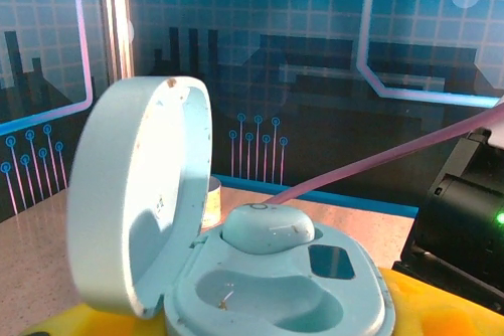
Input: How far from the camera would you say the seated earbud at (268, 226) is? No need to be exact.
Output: Maybe 3 inches.
